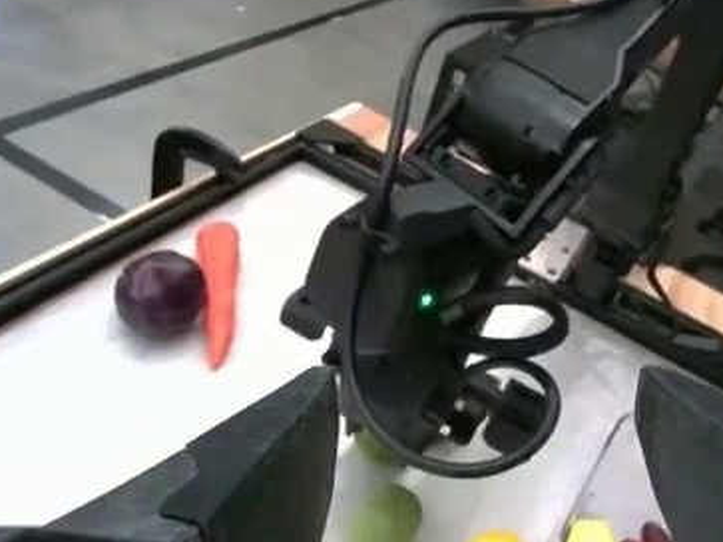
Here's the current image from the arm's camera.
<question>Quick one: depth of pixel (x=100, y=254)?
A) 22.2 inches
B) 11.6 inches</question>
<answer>A)</answer>
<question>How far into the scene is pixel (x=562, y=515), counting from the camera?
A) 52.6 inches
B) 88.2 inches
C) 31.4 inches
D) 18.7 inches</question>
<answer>D)</answer>
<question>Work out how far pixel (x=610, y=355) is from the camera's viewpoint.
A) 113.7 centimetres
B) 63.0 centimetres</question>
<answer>B)</answer>
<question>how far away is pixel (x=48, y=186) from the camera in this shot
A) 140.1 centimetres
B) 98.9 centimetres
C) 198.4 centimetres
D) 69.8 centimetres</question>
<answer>C)</answer>
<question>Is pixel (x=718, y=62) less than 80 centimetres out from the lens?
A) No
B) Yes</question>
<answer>B)</answer>
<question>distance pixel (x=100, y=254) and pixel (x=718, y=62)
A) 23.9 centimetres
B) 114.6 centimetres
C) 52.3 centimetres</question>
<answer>C)</answer>
